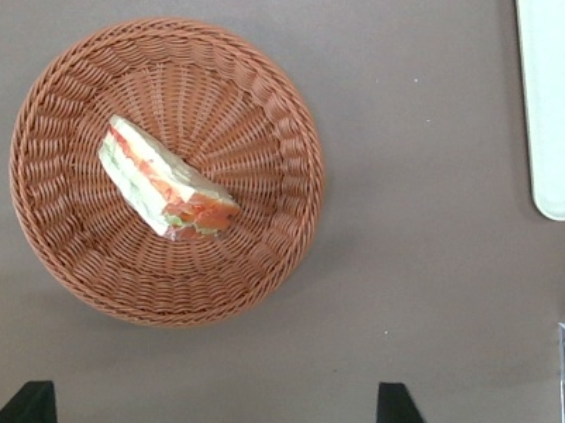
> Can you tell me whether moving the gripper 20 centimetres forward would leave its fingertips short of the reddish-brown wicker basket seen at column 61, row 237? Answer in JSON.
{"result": true}
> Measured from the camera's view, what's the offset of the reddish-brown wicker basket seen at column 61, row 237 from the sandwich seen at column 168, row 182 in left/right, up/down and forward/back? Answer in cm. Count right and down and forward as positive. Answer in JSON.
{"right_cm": -12.1, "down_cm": 4.9, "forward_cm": 8.7}
